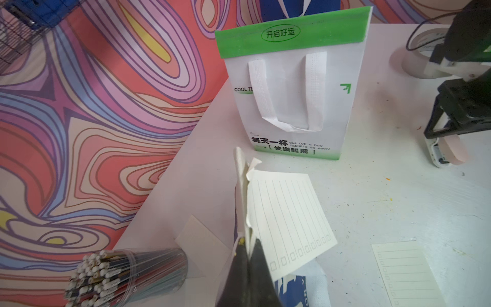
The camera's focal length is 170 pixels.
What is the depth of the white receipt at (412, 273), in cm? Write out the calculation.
Real size ≈ 7.3 cm
Edge pixels: (384, 284), (429, 268)
Size in the image = sqrt((429 - 384)^2 + (284 - 268)^2) = 48 px
Distance = focal length * real size / size in the image = 170 * 7.3 / 48 = 25.9 cm
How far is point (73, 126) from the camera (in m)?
0.359
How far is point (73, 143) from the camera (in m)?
0.366
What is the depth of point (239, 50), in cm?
25.8
